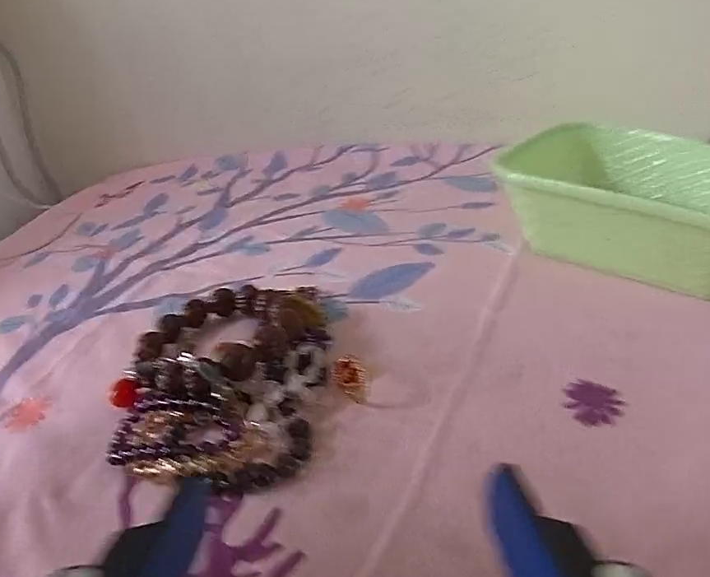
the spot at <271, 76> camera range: 20 inches
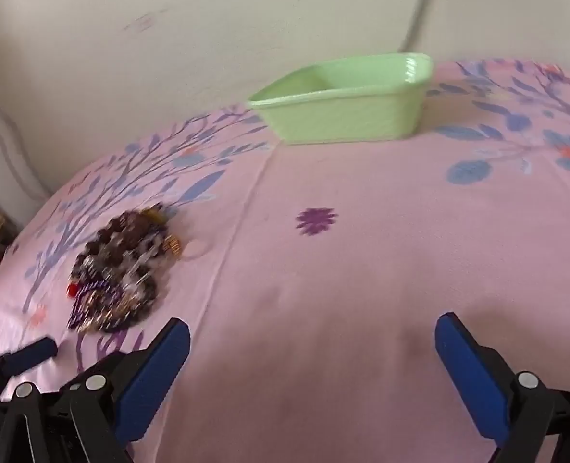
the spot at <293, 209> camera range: 8 inches
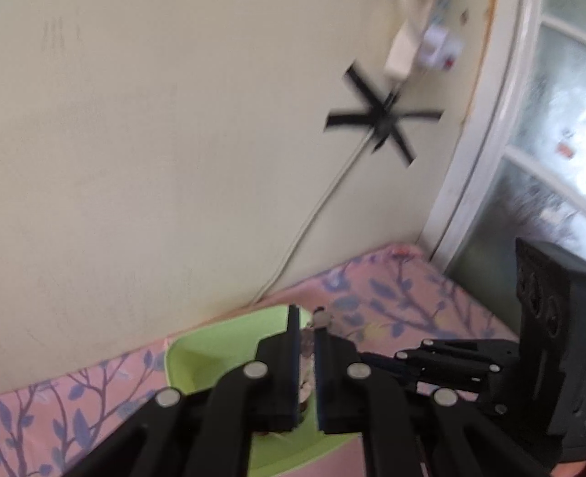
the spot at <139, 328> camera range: 11 inches
